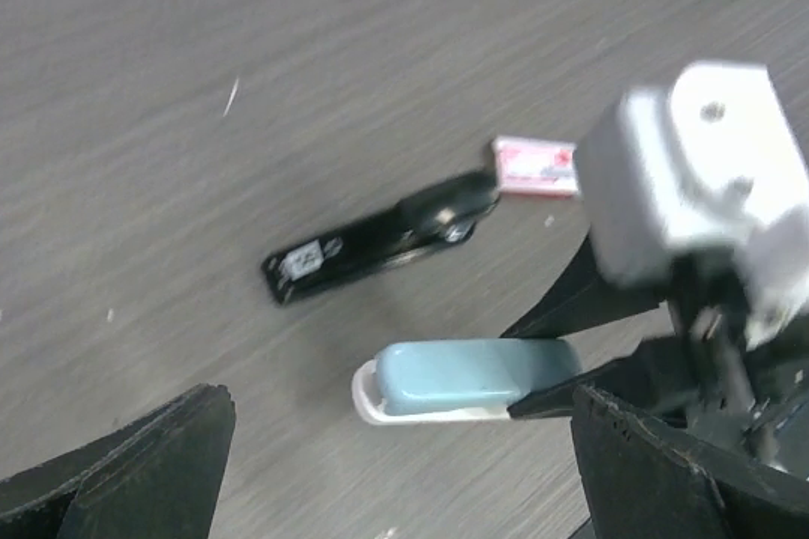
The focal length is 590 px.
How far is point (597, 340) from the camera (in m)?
0.440
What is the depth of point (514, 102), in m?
0.452
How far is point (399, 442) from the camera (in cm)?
37.8
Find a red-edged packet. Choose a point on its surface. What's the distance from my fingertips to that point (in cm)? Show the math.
Where the fingertips would meet: pixel (398, 395), depth ≈ 14.9 cm
Red-edged packet: pixel (535, 166), depth ≈ 43.4 cm
Forward = object depth − fingertip depth = 43.4 − 14.9 = 28.5 cm
Right of the fingertips ≈ 9.5 cm
Down from the fingertips ≈ -13.4 cm
Total distance = √(forward² + right² + down²) = √(28.5² + 9.5² + (-13.4)²) = 32.9 cm
